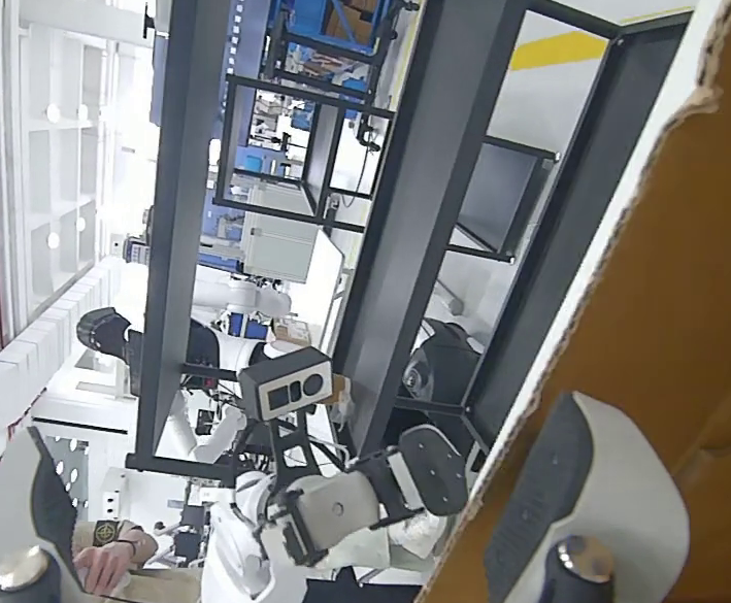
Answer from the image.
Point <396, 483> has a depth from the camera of 32.5 cm.
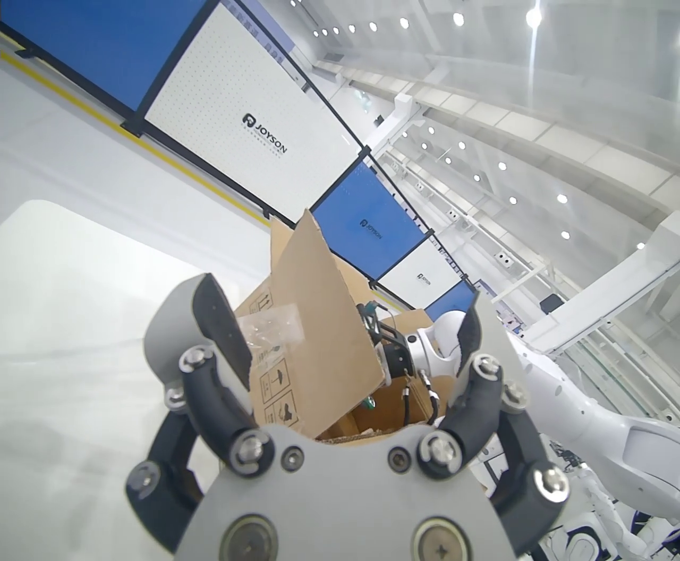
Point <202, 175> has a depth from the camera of 213.3 cm.
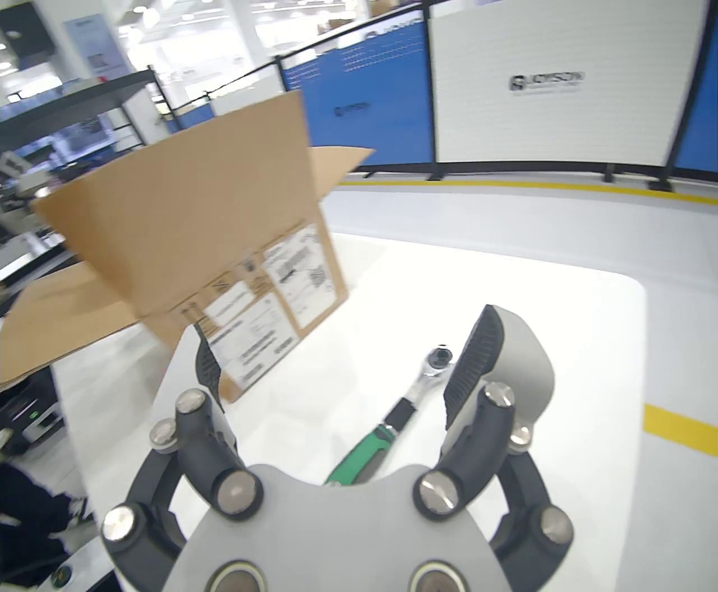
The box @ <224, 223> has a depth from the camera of 26.2 cm.
